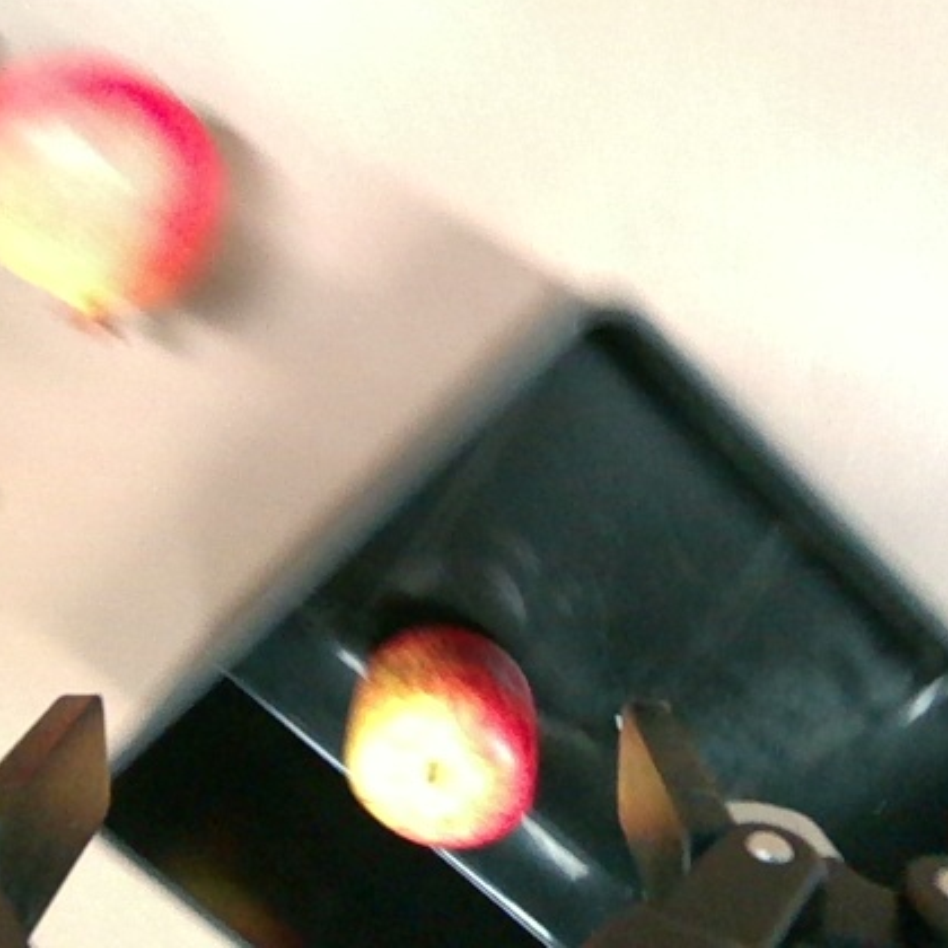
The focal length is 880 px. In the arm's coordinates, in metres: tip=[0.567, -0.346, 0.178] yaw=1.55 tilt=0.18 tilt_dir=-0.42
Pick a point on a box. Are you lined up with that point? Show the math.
Box: at (752, 540)
Going straight down, the gripper lands at: (422, 465)
Gap right in the picture ≈ 0.125 m
Gap up in the picture ≈ -0.029 m
Picture right, in the arm's axes = (cos(yaw), sin(yaw)) = (cos(1.55), sin(1.55)) = (0.021, 1.000)
Picture up, in the arm's axes = (-sin(yaw), cos(yaw)) = (-1.000, 0.021)
Move = gap right * picture right + gap up * picture up = 0.125 * (0.021, 1.000) + (-0.029) * (-1.000, 0.021) = (0.032, 0.124) m
Target = tip + move = (0.567, -0.346) + (0.032, 0.124) = (0.599, -0.222) m
Length of the move = sqrt(0.032^2 + 0.124^2) = 0.128 m
Lined up (within 0.02 m)? 0.128 >= 0.02, so no
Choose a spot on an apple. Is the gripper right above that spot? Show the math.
Apple: at (443, 736)
Going straight down, the gripper lands at: (422, 465)
Gap right in the picture ≈ 0.010 m
Gap up in the picture ≈ -0.076 m
Picture right, in the arm's axes = (cos(yaw), sin(yaw)) = (cos(1.55), sin(1.55)) = (0.021, 1.000)
Picture up, in the arm's axes = (-sin(yaw), cos(yaw)) = (-1.000, 0.021)
Move = gap right * picture right + gap up * picture up = 0.010 * (0.021, 1.000) + (-0.076) * (-1.000, 0.021) = (0.076, 0.008) m
Target = tip + move = (0.567, -0.346) + (0.076, 0.008) = (0.643, -0.338) m
Length of the move = sqrt(0.076^2 + 0.008^2) = 0.076 m
Lined up (within 0.02 m)? 0.076 >= 0.02, so no
